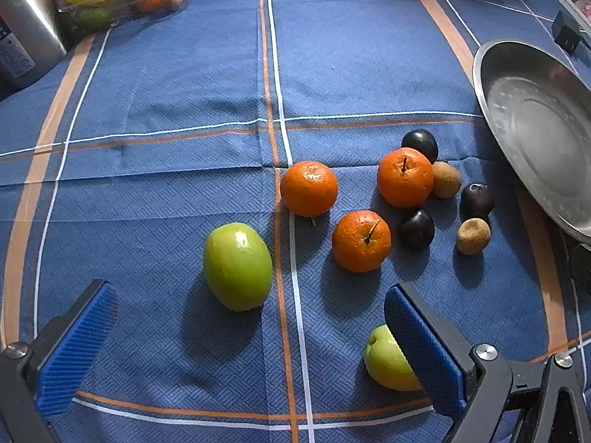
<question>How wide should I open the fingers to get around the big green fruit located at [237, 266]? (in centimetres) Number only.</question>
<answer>3.9</answer>
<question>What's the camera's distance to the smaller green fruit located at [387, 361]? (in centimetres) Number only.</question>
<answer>13.9</answer>
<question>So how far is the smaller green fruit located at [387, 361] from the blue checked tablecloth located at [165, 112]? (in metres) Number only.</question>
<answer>0.248</answer>
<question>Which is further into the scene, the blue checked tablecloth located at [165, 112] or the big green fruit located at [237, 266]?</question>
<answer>blue checked tablecloth</answer>
